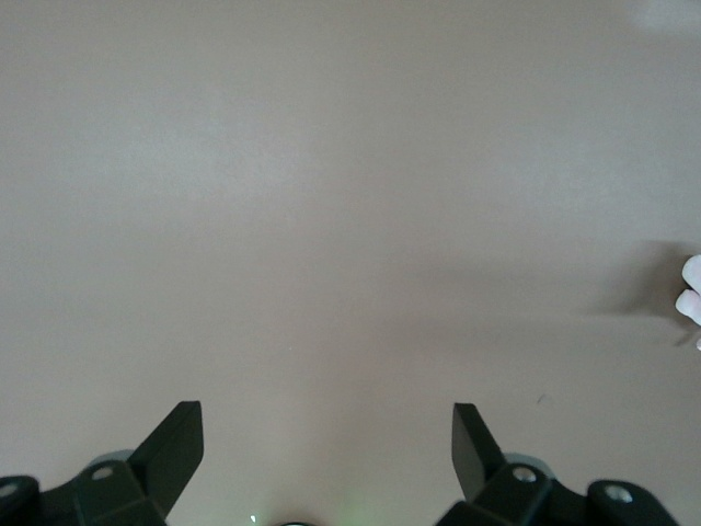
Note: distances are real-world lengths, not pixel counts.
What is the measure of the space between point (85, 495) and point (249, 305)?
0.571 metres

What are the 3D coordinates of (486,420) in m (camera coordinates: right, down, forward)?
(0.217, 0.249, 0.692)

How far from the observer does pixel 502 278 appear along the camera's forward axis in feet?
2.163

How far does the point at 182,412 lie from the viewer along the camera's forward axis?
0.483 feet

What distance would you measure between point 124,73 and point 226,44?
0.507 feet

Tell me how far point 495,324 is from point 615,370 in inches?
8.42

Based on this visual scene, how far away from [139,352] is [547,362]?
2.135 ft

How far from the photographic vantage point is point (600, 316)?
669mm

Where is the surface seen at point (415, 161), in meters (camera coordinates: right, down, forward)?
(0.092, -0.158, 0.633)

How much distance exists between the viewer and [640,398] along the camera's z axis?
0.689 m

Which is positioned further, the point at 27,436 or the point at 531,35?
the point at 27,436

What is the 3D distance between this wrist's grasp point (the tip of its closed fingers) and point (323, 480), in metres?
0.614

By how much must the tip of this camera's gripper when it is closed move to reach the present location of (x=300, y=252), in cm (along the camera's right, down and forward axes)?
(-7.1, -8.5, 48.6)

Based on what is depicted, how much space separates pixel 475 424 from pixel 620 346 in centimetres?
67.5

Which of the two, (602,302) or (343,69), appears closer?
(343,69)

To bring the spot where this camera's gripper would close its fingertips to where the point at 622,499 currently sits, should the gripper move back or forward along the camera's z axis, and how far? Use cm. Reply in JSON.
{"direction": "back", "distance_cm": 7.0}

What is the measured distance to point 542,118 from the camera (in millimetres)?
626

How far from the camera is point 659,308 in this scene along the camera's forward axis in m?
0.668

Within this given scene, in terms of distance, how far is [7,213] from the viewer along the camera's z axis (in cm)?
63.6

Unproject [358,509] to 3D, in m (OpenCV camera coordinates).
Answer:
(0.008, 0.407, 0.711)

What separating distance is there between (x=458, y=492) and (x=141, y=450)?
714 millimetres

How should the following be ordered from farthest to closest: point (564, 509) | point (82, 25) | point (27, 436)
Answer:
point (27, 436) → point (82, 25) → point (564, 509)

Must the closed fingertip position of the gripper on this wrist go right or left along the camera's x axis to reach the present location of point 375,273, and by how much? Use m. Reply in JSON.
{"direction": "right", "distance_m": 0.043}

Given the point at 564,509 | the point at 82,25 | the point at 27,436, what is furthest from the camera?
the point at 27,436

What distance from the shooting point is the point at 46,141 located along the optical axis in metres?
0.622

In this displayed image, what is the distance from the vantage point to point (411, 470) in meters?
0.702

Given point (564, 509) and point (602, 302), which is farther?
point (602, 302)
